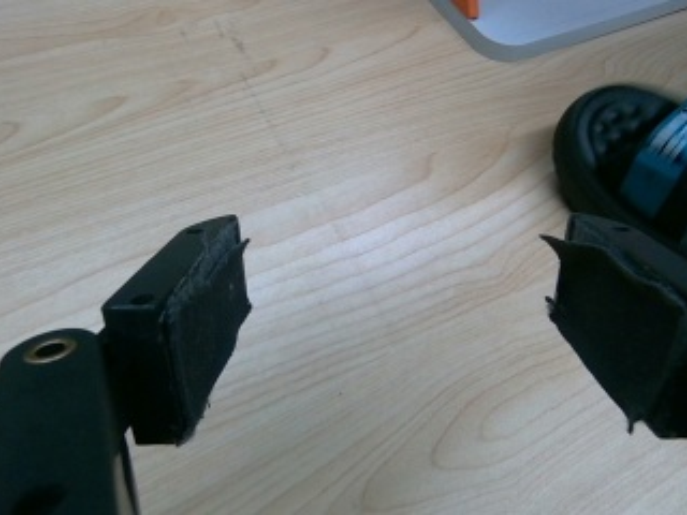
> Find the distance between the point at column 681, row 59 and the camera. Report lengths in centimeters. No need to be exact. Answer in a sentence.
Along the camera's viewing axis, the point at column 681, row 59 is 30 cm out.
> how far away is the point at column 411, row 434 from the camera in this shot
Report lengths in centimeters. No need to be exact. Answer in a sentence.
The point at column 411, row 434 appears at a camera distance of 17 cm.
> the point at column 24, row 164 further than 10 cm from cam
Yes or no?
yes
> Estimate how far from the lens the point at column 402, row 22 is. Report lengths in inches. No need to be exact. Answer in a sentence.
In this image, the depth of the point at column 402, row 22 is roughly 12 in.
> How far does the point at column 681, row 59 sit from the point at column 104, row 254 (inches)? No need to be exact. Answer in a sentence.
In the real scene, the point at column 104, row 254 and the point at column 681, row 59 are separated by 15 in, point to point.
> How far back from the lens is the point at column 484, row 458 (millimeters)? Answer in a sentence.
Relative to the camera, the point at column 484, row 458 sits at a depth of 172 mm.
